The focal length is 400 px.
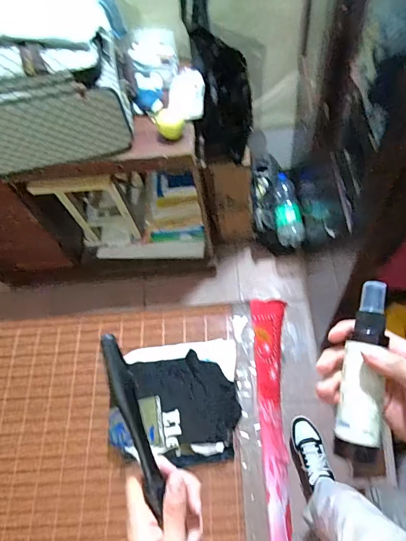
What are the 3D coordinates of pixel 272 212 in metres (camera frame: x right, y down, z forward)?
(0.268, -0.222, 1.519)

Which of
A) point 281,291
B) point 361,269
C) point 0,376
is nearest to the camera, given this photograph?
point 361,269

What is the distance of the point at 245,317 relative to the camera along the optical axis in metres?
1.112

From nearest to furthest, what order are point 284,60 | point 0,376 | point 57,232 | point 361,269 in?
1. point 361,269
2. point 0,376
3. point 284,60
4. point 57,232

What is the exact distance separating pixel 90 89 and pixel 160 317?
1.998 feet

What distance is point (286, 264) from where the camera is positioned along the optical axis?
1.607m

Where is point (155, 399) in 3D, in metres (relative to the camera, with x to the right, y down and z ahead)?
(-0.114, 0.310, 0.960)

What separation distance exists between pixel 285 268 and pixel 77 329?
84.7 cm

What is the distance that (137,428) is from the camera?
35.8cm

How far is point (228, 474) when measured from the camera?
0.938 metres

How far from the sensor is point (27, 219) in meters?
1.254

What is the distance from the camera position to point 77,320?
115.8 centimetres

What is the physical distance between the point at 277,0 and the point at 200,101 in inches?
14.01

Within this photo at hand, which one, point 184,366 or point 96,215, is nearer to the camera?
point 184,366

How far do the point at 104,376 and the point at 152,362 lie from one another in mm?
204

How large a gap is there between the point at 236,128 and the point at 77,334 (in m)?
0.763

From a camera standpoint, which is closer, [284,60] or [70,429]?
[70,429]

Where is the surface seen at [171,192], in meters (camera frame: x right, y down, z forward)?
(-0.114, -0.284, 1.457)

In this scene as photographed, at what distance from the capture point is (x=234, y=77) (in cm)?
111.0

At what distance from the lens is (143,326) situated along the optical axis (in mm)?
1137

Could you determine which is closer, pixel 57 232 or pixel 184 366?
pixel 184 366

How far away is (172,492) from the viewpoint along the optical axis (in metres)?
0.356

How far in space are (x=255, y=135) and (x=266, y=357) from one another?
88.3 centimetres
